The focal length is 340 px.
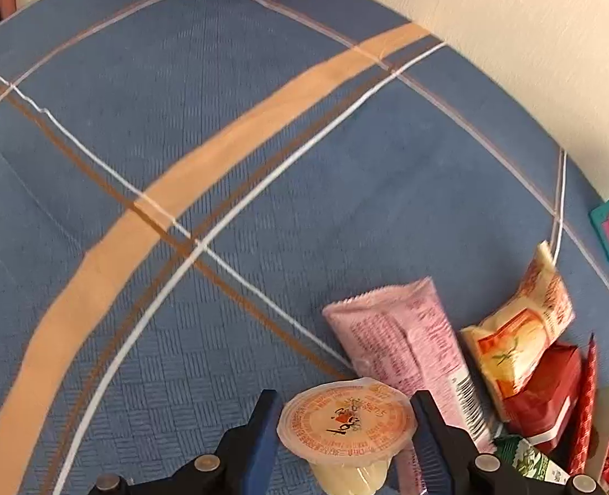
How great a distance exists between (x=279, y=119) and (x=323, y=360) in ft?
0.485

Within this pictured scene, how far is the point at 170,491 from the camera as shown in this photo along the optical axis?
57 millimetres

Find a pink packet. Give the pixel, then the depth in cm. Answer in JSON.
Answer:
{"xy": [400, 341], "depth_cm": 13.3}

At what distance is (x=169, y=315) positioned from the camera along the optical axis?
0.144m

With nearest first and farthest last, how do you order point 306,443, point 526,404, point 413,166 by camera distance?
point 306,443 < point 526,404 < point 413,166

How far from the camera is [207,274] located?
156mm

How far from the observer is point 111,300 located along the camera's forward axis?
0.139m

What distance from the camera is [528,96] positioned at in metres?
0.323

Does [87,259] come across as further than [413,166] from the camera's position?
No

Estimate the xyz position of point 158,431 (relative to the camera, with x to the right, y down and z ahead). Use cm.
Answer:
(-6.6, 7.5, 12.2)

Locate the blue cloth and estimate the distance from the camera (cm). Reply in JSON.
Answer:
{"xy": [122, 153], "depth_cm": 17.1}

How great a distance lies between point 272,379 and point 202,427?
0.039 m

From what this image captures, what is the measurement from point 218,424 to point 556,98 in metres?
0.462

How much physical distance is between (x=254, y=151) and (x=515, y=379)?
0.650ft

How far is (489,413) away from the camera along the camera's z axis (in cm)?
16.4

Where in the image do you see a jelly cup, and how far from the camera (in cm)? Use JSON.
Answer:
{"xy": [347, 433], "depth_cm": 9.5}

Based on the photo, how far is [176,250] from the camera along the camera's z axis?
0.515ft

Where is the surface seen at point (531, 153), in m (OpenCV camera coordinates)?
(0.228, -0.110, 0.288)

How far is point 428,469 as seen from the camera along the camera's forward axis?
7.4 cm

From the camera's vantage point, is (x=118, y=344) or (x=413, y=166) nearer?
(x=118, y=344)
